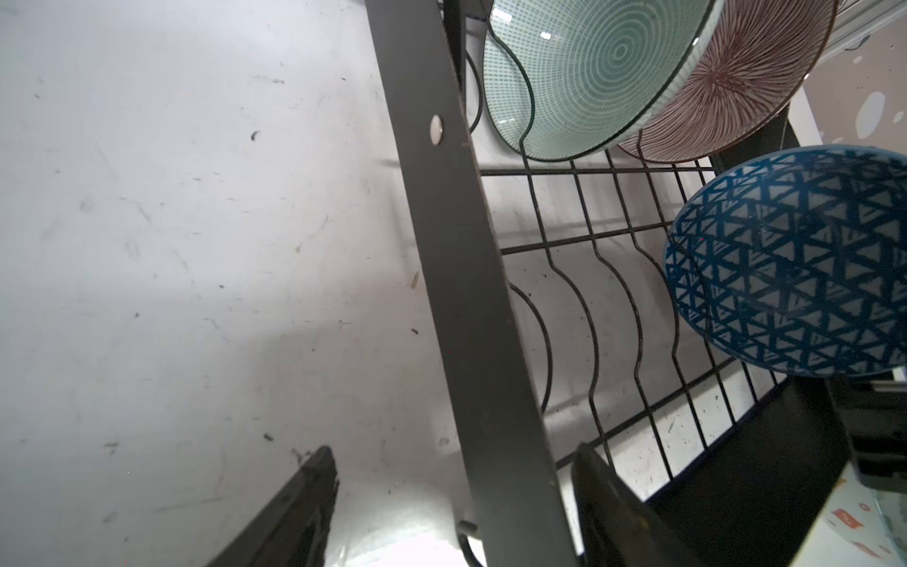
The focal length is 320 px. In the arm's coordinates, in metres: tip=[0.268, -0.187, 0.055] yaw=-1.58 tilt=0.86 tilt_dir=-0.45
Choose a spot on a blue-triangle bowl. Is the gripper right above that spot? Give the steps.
Blue-triangle bowl: at (795, 265)
Going straight down, the gripper lands at: (400, 437)
Error right in the picture ≈ 0.184 m
Error up in the picture ≈ 0.074 m
Picture right, in the arm's axes = (cos(yaw), sin(yaw)) = (cos(-1.58), sin(-1.58)) = (-0.009, -1.000)
Picture up, in the arm's axes = (-sin(yaw), cos(yaw)) = (1.000, -0.009)
Move = error right × picture right + error up × picture up = 0.184 × (-0.009, -1.000) + 0.074 × (1.000, -0.009) = (0.072, -0.185) m
New position = tip + move = (0.268, -0.187) + (0.072, -0.185) = (0.340, -0.372) m
Distance to move = √(0.072² + (-0.185)²) = 0.199 m
Lined up (within 0.02 m)? 0.199 ≥ 0.02, so no
